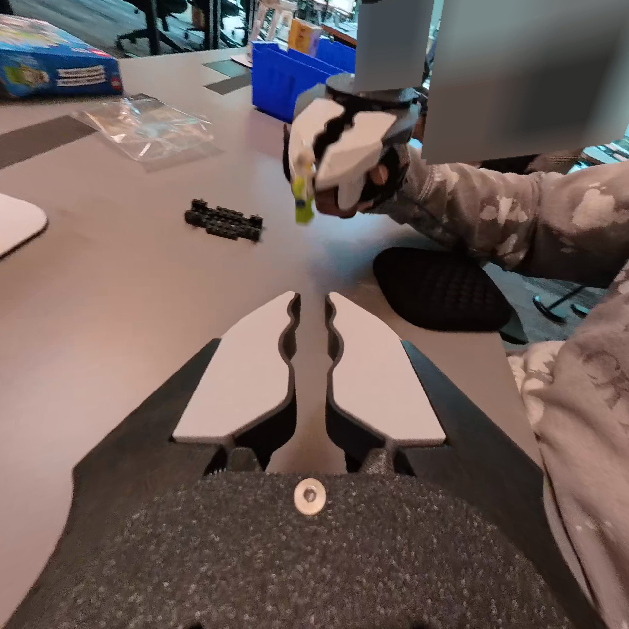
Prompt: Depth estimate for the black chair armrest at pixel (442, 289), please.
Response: About 317 millimeters

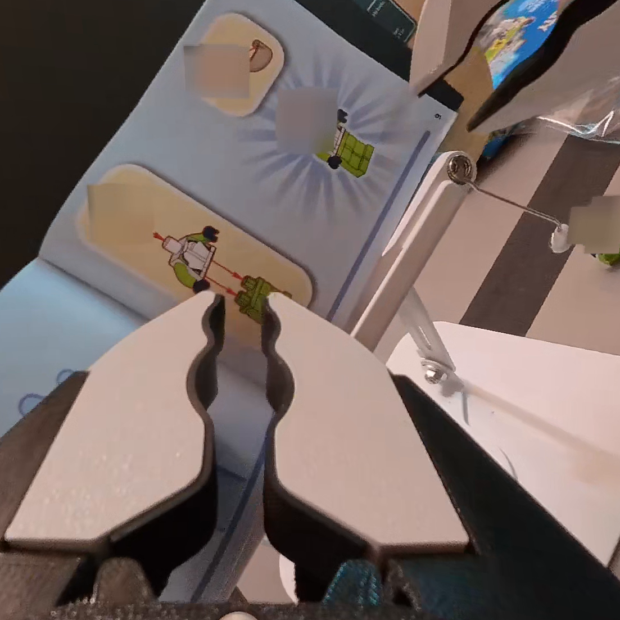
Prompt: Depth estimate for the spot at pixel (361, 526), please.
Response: About 66 millimeters

